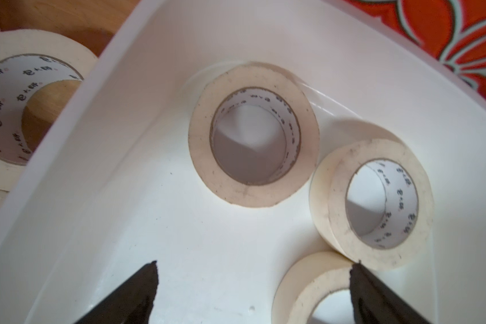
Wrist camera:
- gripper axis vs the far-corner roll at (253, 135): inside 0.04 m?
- yes
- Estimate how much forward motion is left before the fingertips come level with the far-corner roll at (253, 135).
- Still 131 mm.
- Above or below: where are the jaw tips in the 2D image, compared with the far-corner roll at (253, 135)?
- The jaw tips appear below the far-corner roll at (253, 135) in the 2D image.
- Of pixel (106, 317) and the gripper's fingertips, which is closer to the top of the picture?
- The gripper's fingertips are nearer the top of the picture than pixel (106, 317).
